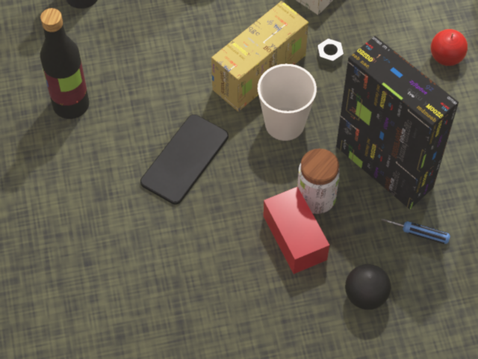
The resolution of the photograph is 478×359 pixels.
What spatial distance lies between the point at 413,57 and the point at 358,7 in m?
0.134

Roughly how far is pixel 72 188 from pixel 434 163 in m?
0.559

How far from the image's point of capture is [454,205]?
1819mm

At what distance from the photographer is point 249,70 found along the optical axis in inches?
72.19

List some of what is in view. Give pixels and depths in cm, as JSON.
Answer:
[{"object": "nut", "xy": [330, 47], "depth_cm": 195.5}, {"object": "box", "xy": [258, 54], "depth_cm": 184.7}]

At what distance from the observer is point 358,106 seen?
1729mm

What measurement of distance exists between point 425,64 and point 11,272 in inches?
29.66

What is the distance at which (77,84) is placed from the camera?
1.829 metres

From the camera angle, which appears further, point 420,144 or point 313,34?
point 313,34

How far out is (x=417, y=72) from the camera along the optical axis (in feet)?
5.399

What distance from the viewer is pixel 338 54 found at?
1.935m

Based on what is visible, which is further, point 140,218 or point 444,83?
point 444,83

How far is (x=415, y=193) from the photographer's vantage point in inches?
69.93

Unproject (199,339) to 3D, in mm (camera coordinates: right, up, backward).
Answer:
(-58, -234, -1711)

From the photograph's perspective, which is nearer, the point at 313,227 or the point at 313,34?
the point at 313,227

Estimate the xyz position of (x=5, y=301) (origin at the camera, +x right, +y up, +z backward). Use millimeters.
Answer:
(-346, -181, -1740)

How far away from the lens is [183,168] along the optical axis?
184.3 cm

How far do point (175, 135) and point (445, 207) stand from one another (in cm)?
43.9
